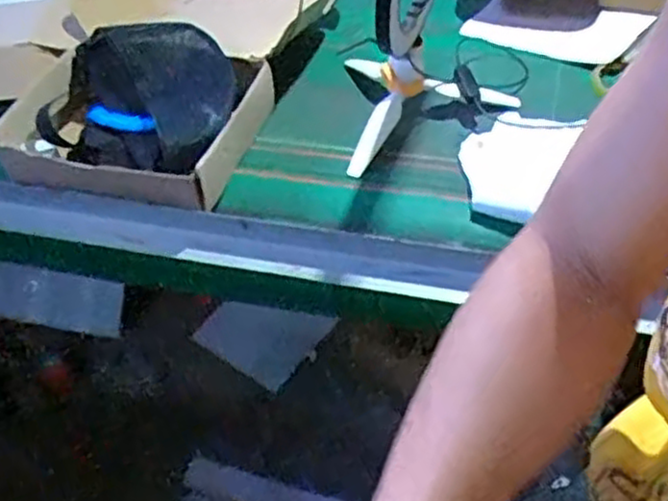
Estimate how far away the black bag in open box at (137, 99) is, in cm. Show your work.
Edges: (39, 109), (235, 108)
Real size ≈ 23.3 cm
Size in pixels = √((235 − 39)² + (109 − 108)²) = 196 px
Focal length ≈ 760 px
Distance = focal length × real size ÷ size in pixels = 760 × 23.3 ÷ 196 = 90.3 cm
